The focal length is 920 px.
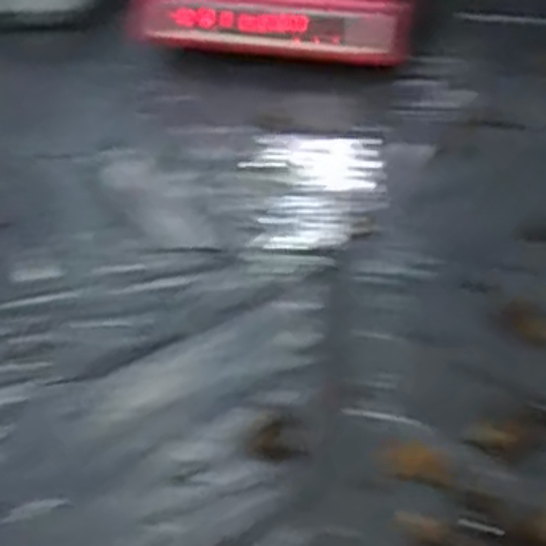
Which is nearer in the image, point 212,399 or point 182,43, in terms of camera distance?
point 212,399

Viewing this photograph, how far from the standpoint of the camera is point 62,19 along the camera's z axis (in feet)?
3.90

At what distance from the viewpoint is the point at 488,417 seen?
62.4 cm

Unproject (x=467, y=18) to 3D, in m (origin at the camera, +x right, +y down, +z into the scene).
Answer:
(0.245, -0.320, 1.130)

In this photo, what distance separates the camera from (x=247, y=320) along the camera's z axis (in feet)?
2.37

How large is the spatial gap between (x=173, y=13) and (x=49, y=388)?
0.54 m

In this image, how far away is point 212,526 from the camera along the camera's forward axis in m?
0.58

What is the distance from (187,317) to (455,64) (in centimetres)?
50.1

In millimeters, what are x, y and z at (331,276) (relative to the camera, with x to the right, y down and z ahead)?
(48, 2, 756)

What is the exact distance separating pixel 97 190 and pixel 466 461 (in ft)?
1.45

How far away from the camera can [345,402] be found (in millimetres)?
648

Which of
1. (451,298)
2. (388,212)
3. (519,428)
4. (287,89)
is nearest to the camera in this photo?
(519,428)

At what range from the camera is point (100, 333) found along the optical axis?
0.72 metres

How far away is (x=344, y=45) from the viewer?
39.78 inches

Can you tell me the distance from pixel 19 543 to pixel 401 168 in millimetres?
487

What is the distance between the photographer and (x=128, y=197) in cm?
86.2

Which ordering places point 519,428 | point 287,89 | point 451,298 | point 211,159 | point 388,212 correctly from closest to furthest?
1. point 519,428
2. point 451,298
3. point 388,212
4. point 211,159
5. point 287,89

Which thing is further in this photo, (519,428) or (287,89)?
(287,89)

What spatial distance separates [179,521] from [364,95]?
560mm

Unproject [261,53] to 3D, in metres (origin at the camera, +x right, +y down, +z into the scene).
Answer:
(-0.013, -0.251, 1.033)

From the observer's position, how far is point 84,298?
751mm

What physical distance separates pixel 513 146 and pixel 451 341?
0.30 meters

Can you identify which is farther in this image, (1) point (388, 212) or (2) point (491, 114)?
(2) point (491, 114)
